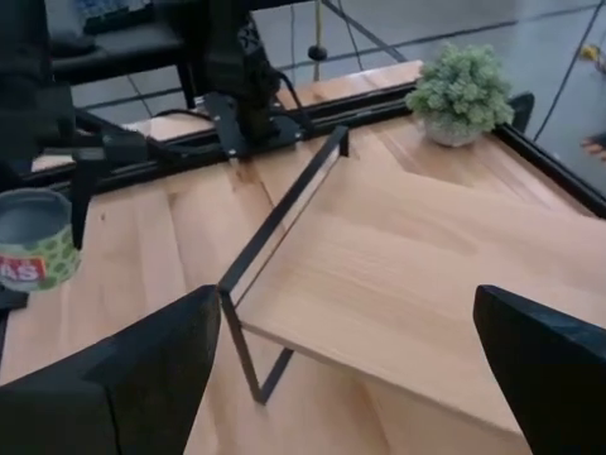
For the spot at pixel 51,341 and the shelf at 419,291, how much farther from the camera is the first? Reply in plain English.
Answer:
Approximately 159 millimetres.
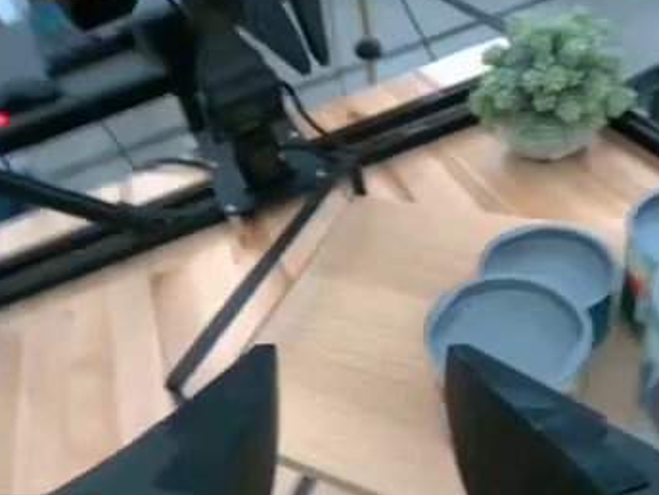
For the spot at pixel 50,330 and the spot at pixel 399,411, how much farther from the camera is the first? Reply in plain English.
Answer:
Approximately 335 millimetres.
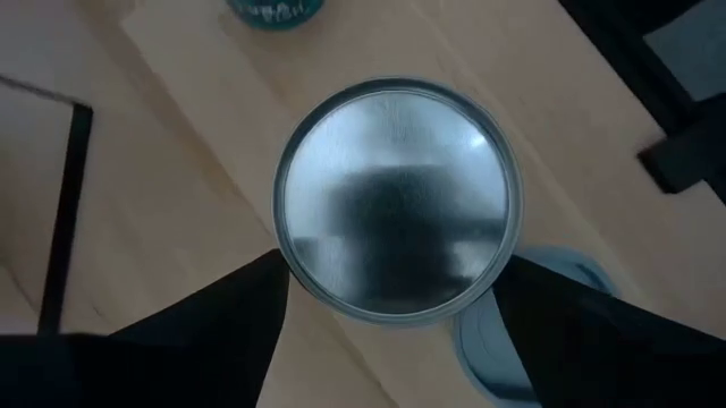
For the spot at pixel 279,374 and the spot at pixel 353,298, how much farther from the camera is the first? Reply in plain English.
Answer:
Approximately 101 millimetres.
